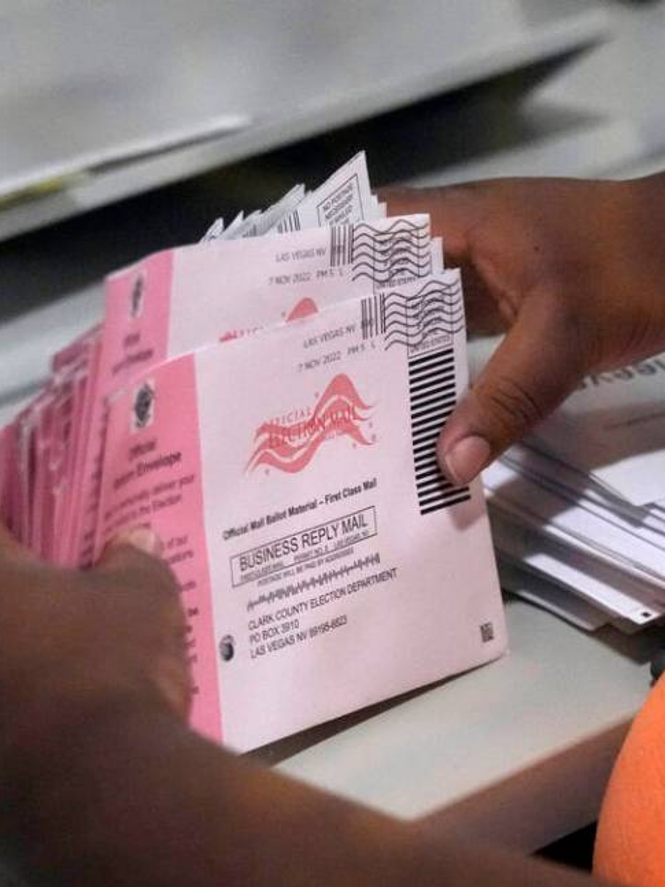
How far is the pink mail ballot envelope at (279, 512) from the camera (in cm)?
138.4
